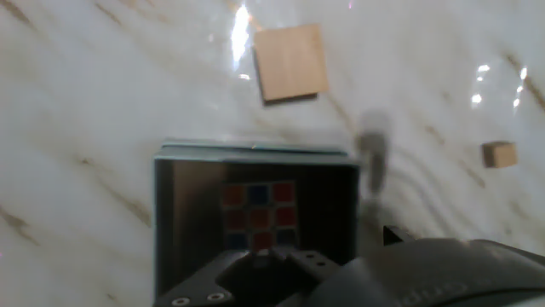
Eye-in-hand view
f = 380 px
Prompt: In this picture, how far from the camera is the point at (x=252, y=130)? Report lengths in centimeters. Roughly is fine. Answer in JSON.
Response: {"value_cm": 34}

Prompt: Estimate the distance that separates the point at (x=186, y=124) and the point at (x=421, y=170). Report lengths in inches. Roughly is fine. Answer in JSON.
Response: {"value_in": 9}

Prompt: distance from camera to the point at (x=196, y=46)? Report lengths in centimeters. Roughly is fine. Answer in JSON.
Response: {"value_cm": 32}

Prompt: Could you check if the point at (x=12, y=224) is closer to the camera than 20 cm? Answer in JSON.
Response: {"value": false}

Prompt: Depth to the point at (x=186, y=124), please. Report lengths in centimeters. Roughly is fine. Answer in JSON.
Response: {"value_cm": 33}

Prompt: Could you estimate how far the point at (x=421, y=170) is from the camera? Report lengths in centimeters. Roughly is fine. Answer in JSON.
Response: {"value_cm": 36}

